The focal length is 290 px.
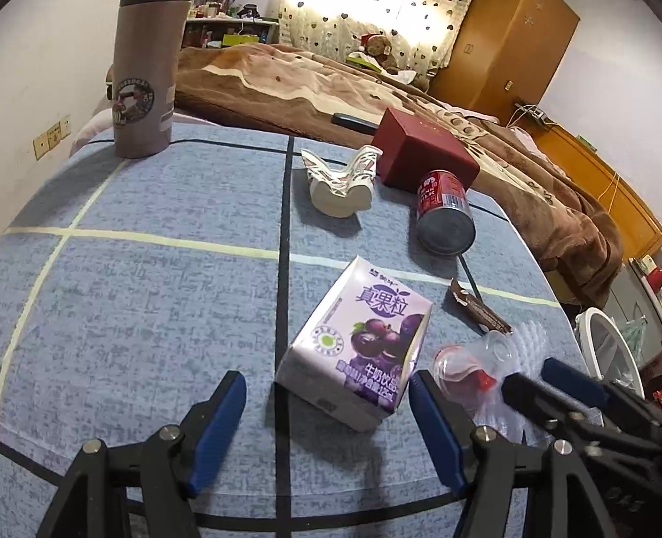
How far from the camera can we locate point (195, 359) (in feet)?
0.40

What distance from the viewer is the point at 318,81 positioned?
0.76 metres

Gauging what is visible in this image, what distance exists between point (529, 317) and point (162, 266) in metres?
0.30

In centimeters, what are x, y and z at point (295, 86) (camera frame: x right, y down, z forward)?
(-9.0, -48.5, 65.3)

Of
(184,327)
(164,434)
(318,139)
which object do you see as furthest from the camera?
(318,139)

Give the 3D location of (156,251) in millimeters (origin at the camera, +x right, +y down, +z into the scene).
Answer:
(-108, -14, 157)

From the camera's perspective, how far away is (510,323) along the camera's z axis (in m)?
0.21

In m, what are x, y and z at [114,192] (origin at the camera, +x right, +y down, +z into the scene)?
(-0.175, -0.068, 0.181)

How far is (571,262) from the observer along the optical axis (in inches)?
27.29

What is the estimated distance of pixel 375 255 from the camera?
0.21 meters

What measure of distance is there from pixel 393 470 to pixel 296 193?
0.21 metres

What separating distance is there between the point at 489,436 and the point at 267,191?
0.22m

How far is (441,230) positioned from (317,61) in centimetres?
141.8

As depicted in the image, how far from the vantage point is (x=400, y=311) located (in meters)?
0.13

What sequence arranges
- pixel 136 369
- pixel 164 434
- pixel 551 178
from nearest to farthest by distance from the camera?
pixel 164 434, pixel 136 369, pixel 551 178

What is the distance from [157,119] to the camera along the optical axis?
209 mm

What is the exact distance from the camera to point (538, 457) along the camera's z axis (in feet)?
0.18

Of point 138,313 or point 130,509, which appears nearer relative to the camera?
point 130,509

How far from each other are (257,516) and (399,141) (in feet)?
1.02

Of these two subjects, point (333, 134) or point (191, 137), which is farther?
point (333, 134)

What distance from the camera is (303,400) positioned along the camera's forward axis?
0.13 metres

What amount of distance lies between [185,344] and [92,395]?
0.185 feet

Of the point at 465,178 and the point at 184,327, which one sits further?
the point at 465,178
